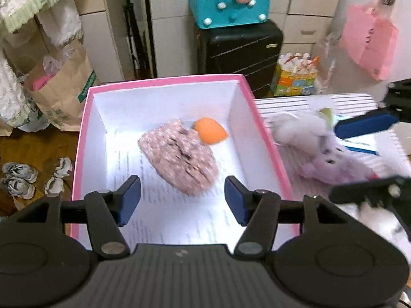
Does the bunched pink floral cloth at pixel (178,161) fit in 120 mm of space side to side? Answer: Yes.
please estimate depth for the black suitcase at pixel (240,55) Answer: Its depth is about 880 mm.
